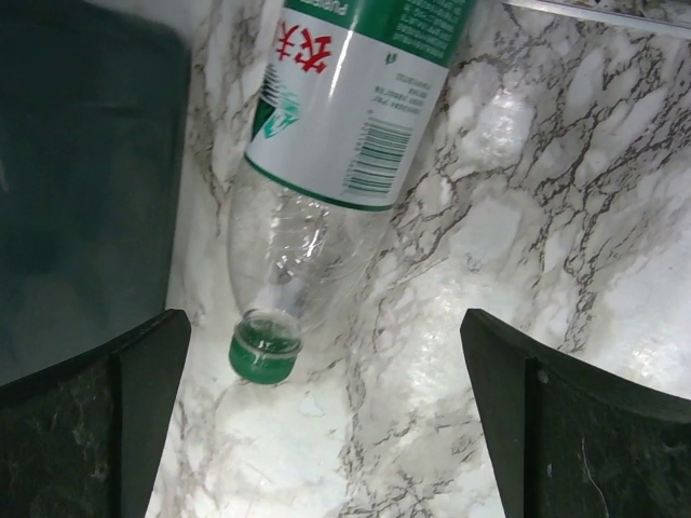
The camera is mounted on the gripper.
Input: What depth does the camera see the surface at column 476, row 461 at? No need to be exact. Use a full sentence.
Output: Seen from the camera, the surface at column 476, row 461 lies at a depth of 23 centimeters.
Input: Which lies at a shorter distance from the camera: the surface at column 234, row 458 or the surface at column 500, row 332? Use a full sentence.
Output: Comparing the surface at column 234, row 458 with the surface at column 500, row 332, the nearer to the camera is the surface at column 500, row 332.
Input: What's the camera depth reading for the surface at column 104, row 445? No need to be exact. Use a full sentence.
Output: The camera is separated from the surface at column 104, row 445 by 10 centimeters.
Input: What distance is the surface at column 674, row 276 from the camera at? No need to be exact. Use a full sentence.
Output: The surface at column 674, row 276 sits 18 centimeters from the camera.
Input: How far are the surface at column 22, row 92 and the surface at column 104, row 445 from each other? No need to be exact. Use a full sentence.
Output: The straight-line distance between the surface at column 22, row 92 and the surface at column 104, row 445 is 13 centimeters.
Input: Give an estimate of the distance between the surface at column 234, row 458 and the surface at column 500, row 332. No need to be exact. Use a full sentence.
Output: In the real scene, the surface at column 234, row 458 and the surface at column 500, row 332 are separated by 24 centimeters, point to point.
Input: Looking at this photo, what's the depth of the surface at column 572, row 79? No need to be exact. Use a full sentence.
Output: Looking through the camera, the surface at column 572, row 79 is about 18 centimeters away.
